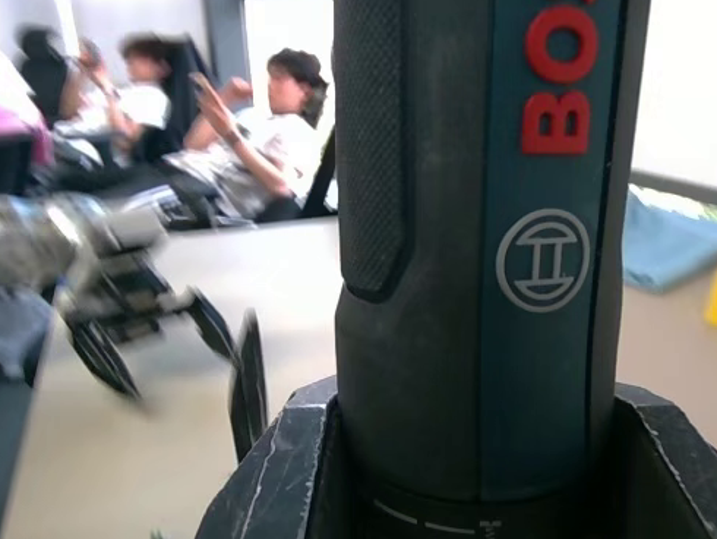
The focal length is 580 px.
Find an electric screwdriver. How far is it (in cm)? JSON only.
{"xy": [489, 91], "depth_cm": 5.7}
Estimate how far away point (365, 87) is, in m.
0.06
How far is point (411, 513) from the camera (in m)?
0.07
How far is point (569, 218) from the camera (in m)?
0.06
